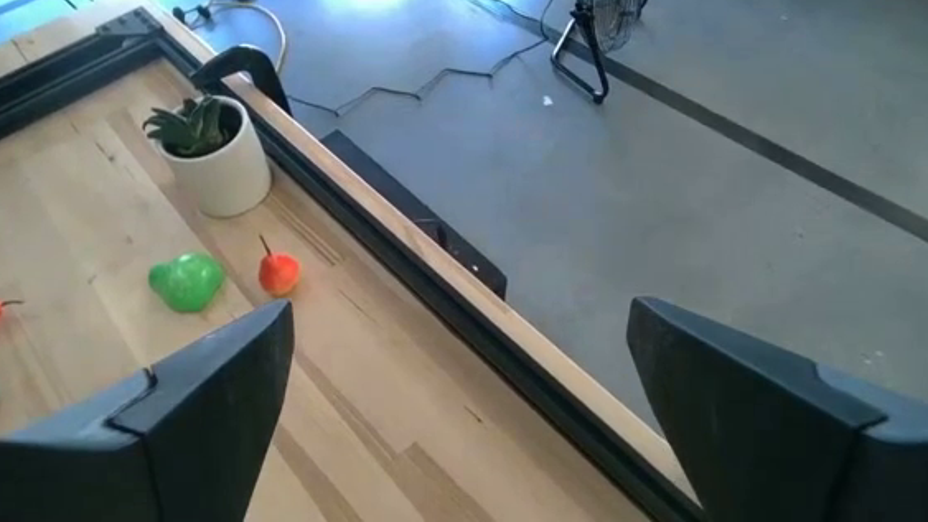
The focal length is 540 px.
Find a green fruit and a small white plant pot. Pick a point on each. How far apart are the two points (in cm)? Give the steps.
Green fruit: at (185, 280), depth ≈ 40.8 cm
Small white plant pot: at (224, 177), depth ≈ 43.1 cm
Offset in the image plane ≈ 8.5 cm
Depth offset = 43.1 - 40.8 = 2.3 cm
Total distance = √(offset in the image plane² + depth offset²) = √(8.5² + 2.3²) = 8.8 cm
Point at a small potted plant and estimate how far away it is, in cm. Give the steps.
Pixel: (203, 135)
Edge pixels: (185, 100), (240, 211)
Apparent size = √((240 - 185)² + (211 - 100)²) = 124 px
True size ≈ 10.0 cm
Depth = focal length · true size / apparent size = 540 · 10.0 / 124 = 43.5 cm
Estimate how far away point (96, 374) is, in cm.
38.8
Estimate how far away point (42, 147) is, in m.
0.54
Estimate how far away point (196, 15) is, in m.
2.20
